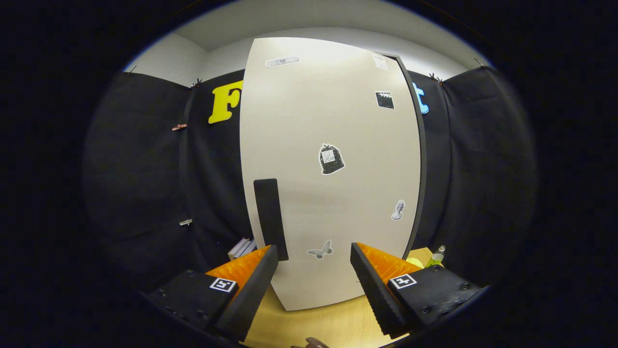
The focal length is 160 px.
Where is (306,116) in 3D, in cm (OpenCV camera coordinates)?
(-0.9, -11.8, 23.7)

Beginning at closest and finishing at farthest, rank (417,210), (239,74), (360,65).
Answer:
1. (360,65)
2. (417,210)
3. (239,74)

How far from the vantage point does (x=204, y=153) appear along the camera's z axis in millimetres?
723

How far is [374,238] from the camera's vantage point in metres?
0.29

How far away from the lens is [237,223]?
768mm

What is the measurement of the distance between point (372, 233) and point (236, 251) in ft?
1.54

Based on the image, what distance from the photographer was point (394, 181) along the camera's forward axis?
269 mm

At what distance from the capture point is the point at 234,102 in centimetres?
68.6

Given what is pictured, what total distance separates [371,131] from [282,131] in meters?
0.15

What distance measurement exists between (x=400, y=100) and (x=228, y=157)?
0.79 metres

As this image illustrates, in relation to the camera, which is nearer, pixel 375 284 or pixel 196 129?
pixel 375 284

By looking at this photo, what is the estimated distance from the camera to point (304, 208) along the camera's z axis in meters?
0.26

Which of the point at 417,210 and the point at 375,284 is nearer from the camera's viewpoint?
the point at 375,284

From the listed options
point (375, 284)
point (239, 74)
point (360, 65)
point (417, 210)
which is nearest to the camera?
point (375, 284)

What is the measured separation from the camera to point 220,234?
76.3 cm

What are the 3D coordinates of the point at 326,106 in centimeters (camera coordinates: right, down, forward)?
(2.3, -14.1, 23.7)

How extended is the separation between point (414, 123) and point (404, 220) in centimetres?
23.3

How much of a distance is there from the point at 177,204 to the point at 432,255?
130.9 cm

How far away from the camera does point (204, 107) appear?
687mm

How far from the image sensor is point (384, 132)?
0.25 metres

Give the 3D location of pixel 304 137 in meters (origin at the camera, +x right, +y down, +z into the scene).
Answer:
(-0.013, -0.079, 0.242)

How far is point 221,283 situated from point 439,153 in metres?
1.09
